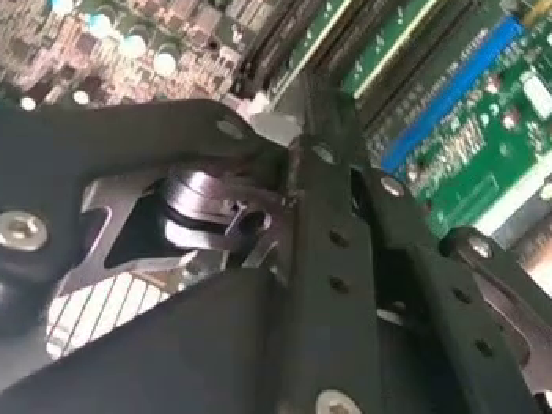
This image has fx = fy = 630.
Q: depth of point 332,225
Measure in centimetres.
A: About 10.0 cm from the camera.
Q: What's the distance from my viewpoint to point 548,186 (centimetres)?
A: That's 16.8 cm.
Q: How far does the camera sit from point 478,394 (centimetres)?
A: About 7.8 cm from the camera.
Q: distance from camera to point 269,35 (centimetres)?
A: Its depth is about 21.6 cm.
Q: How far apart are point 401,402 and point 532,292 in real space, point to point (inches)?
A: Best guess: 1.9 in.
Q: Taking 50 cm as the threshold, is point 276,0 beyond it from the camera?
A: No
